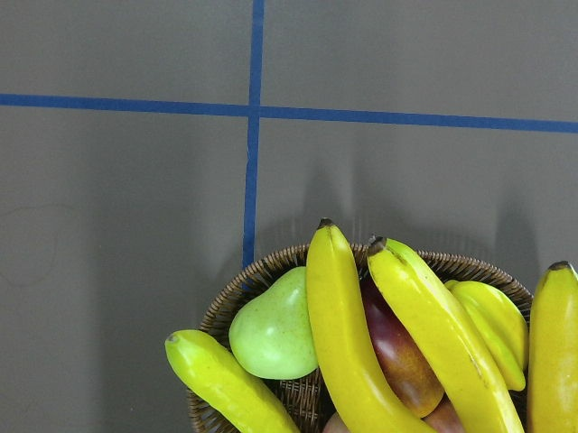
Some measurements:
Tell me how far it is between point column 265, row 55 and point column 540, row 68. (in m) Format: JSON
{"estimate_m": 0.256}
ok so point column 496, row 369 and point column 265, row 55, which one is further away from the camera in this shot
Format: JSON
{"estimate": "point column 265, row 55"}
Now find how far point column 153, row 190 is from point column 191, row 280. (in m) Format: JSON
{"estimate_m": 0.087}
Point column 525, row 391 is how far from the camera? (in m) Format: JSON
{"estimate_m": 0.335}
